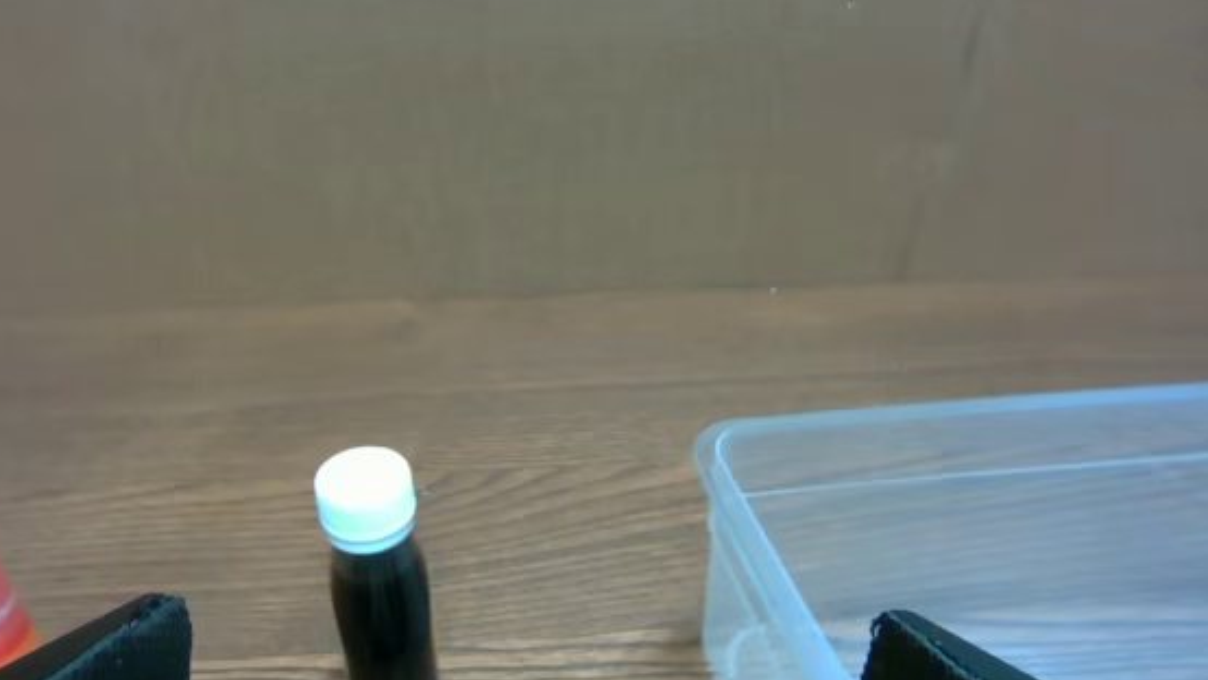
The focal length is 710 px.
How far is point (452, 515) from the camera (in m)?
0.369
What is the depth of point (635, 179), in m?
0.569
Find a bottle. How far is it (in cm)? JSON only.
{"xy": [365, 495], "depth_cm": 20.9}
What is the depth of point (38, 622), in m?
0.312
